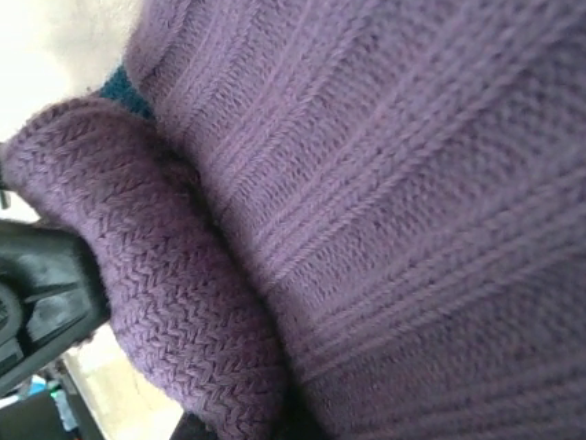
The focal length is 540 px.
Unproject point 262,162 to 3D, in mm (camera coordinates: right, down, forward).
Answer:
(-5, -8, 80)

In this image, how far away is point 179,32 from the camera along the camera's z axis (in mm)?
88

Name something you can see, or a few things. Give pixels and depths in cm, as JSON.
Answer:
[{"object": "purple socks", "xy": [421, 147], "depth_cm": 5.8}]

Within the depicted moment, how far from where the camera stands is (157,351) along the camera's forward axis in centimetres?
7.7

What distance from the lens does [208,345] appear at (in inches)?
2.99

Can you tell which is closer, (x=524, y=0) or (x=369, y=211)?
(x=524, y=0)

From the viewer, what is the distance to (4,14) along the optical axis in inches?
8.85

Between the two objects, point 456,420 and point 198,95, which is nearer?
point 456,420

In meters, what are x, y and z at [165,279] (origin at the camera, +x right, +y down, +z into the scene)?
(-0.019, 0.009, 0.078)

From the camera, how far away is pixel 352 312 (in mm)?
73

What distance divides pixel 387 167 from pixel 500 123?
0.014 metres

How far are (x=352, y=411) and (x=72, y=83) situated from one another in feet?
0.456

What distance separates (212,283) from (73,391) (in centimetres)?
42.0

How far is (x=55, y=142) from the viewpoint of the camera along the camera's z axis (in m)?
0.083

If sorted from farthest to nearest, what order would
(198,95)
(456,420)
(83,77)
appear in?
(83,77) > (198,95) > (456,420)

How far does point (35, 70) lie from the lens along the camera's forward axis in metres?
0.209

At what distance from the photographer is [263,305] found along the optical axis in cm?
8.6

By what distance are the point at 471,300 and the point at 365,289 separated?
0.049 feet
